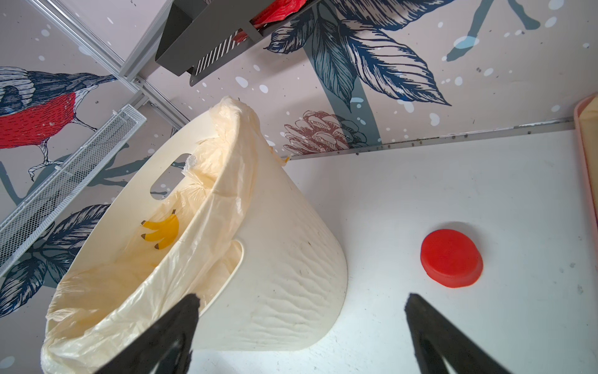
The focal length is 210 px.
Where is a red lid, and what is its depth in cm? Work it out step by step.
Location: (451, 257)
Endpoints: (437, 281), (465, 235)
Size in pixels = sqrt((465 - 437)^2 + (281 - 235)^2) = 54 px
Physical size ≈ 7.0 cm
Distance from the camera = focal length * physical size / size in pixels = 210 * 7.0 / 54 = 27.2 cm
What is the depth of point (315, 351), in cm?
33.4
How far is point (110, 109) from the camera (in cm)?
62.0
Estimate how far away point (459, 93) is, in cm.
37.2
